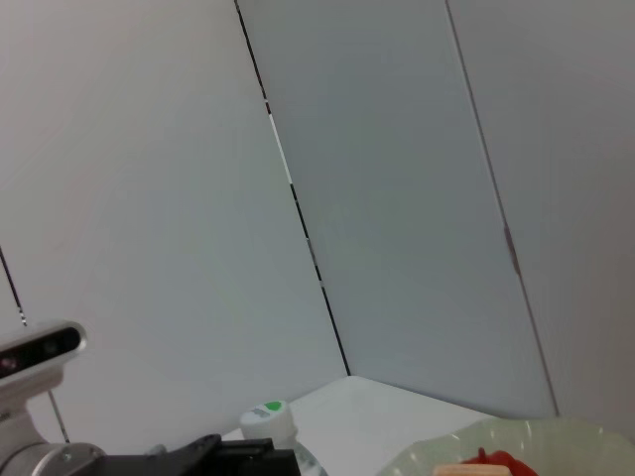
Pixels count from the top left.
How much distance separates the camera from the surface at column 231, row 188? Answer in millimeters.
898 millimeters
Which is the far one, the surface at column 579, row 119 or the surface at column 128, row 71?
the surface at column 128, row 71
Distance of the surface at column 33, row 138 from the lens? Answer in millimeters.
797 millimeters
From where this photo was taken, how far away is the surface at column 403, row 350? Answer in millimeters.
806 millimeters
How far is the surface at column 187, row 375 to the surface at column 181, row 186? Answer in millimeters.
272 millimeters
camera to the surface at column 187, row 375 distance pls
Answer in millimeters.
868 millimeters
